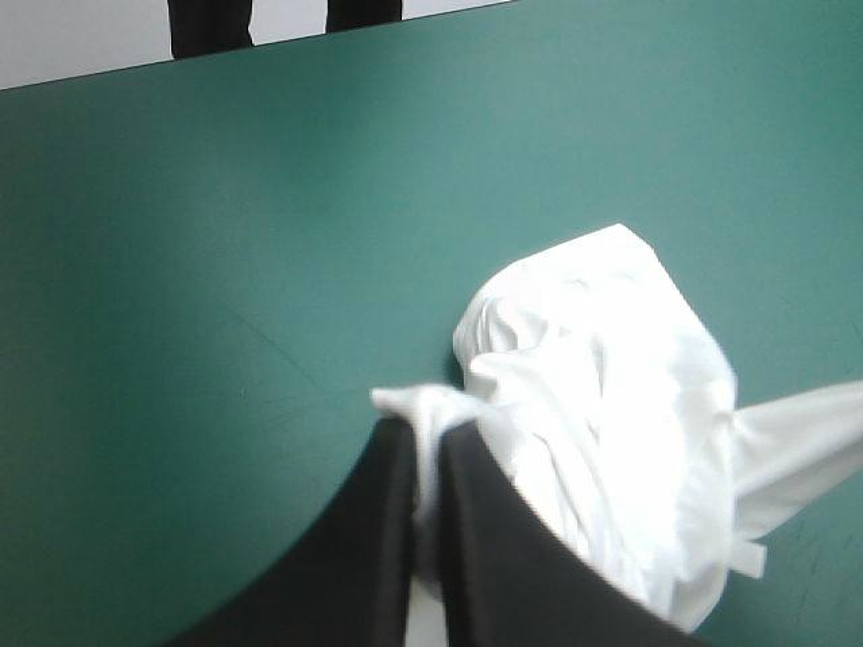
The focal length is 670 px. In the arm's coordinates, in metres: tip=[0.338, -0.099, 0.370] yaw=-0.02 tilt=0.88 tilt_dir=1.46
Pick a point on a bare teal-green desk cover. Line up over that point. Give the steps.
Bare teal-green desk cover: pixel (252, 236)
Going straight down, the gripper lands at: (379, 602)
Offset right in the image ≈ -0.092 m
Offset up in the image ≈ 0.240 m
Image right, in the arm's axes = (cos(yaw), sin(yaw)) = (cos(-0.02), sin(-0.02)) = (1.000, -0.020)
Image up, in the arm's axes = (-sin(yaw), cos(yaw)) = (0.020, 1.000)
Move = offset right × image right + offset up × image up = -0.092 × (1.000, -0.020) + 0.240 × (0.020, 1.000) = (-0.087, 0.242) m
Goal = tip + move = (0.338, -0.099) + (-0.087, 0.242) = (0.251, 0.143) m
Distance to move = √((-0.087)² + 0.242²) = 0.257 m
Lined up to begin with (within 0.02 m)? 0.257 ≥ 0.02, so no
